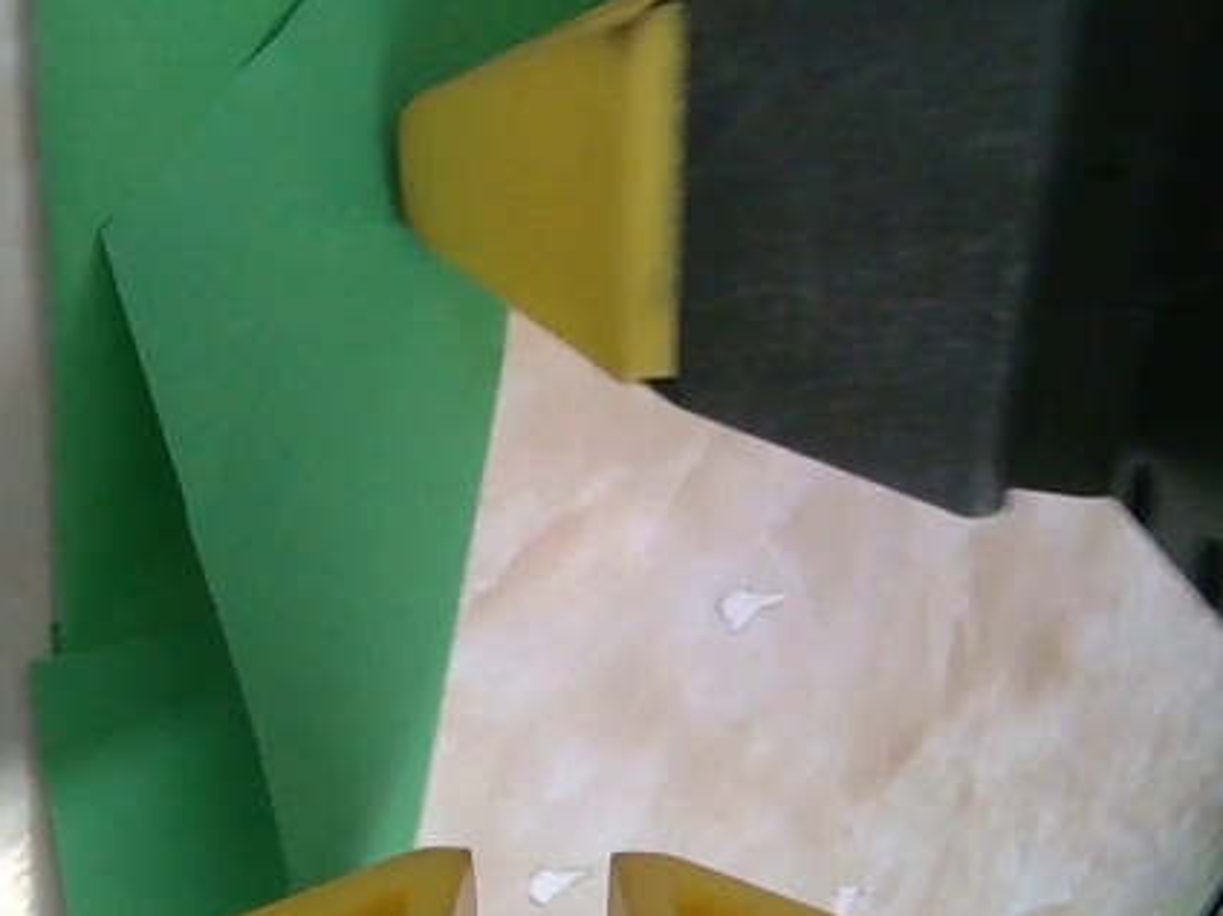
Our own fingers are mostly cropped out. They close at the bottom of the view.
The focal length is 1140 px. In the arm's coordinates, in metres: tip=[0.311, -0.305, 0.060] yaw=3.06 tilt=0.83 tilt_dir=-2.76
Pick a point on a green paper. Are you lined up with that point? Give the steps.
Green paper: at (316, 353)
Spot straight below the gripper: (270, 772)
Gap right in the picture ≈ 0.005 m
Gap up in the picture ≈ 0.046 m
Picture right, in the arm's axes = (cos(yaw), sin(yaw)) = (cos(3.06), sin(3.06)) = (-0.997, 0.082)
Picture up, in the arm's axes = (-sin(yaw), cos(yaw)) = (-0.082, -0.997)
Move = gap right × picture right + gap up × picture up = 0.005 × (-0.997, 0.082) + 0.046 × (-0.082, -0.997) = (-0.009, -0.045) m
New position = tip + move = (0.311, -0.305) + (-0.009, -0.045) = (0.302, -0.350) m
Length of the move = √((-0.009)² + (-0.045)²) = 0.046 m
Lined up (within 0.02 m)? 0.046 ≥ 0.02, so no
